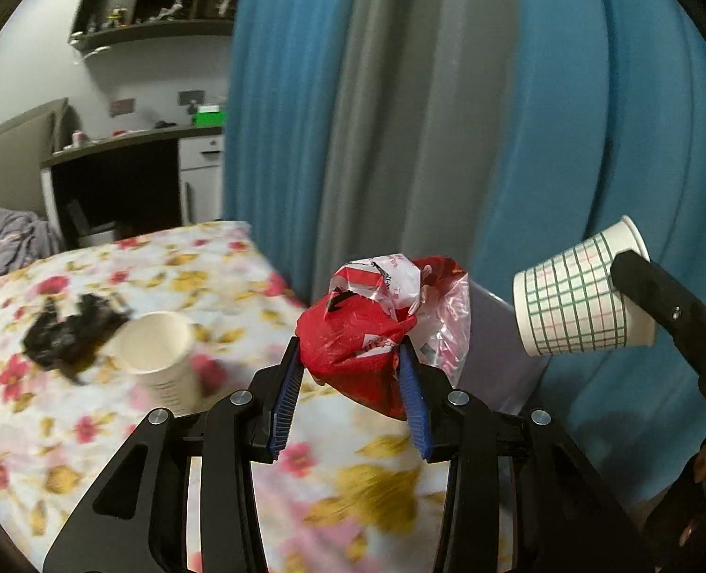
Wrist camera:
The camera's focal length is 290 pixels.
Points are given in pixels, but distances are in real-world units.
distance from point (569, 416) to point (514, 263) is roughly 243 mm
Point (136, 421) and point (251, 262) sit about 291 mm from each other.
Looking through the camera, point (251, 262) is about 418 mm away.
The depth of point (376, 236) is 469 mm.
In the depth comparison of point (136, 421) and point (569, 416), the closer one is point (136, 421).
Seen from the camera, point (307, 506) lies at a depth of 159 mm.
